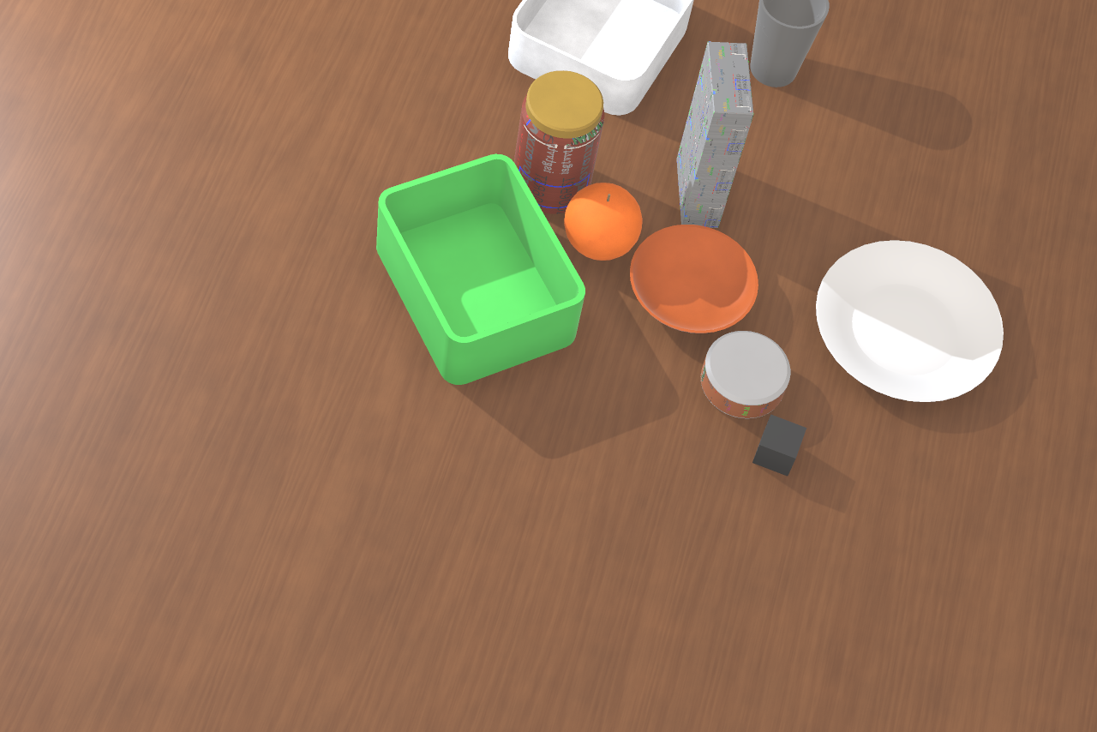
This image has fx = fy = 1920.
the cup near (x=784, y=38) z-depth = 6.7 feet.
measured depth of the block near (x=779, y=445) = 6.0 feet.
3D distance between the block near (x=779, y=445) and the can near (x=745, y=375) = 0.3 feet.
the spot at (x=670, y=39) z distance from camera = 6.8 feet.
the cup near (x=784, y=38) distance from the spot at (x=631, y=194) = 0.8 feet.
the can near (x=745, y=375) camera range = 6.2 feet.
